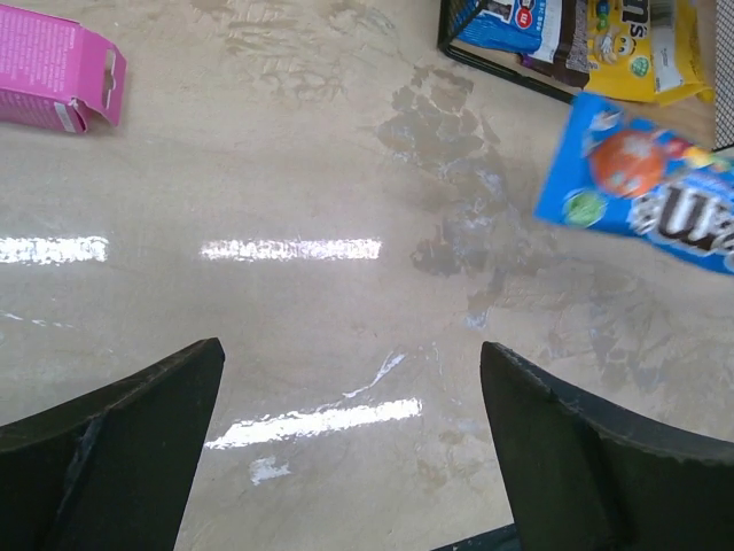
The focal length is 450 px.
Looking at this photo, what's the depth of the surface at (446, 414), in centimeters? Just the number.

29.1

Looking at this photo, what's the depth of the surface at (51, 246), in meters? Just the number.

0.213

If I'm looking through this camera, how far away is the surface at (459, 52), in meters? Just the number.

0.311

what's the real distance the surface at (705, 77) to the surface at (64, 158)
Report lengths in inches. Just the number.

20.2

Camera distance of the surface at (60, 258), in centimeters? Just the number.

21.4

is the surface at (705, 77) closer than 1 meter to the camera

Yes.

